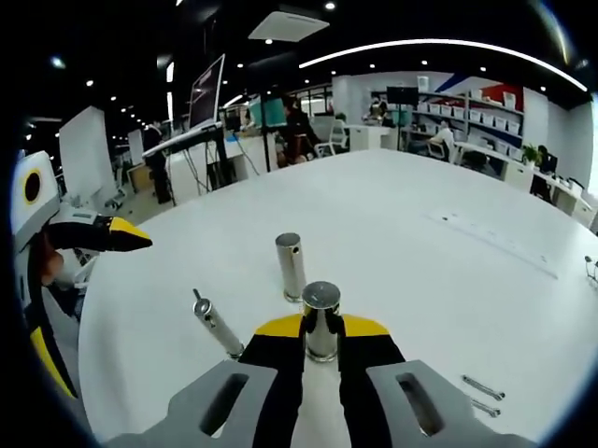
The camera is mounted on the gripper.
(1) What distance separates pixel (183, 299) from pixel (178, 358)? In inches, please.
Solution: 2.9in
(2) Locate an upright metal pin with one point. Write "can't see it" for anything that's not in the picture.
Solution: (320, 301)
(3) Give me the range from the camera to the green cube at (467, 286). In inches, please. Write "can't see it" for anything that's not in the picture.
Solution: can't see it
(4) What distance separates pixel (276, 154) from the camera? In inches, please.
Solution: 82.5in
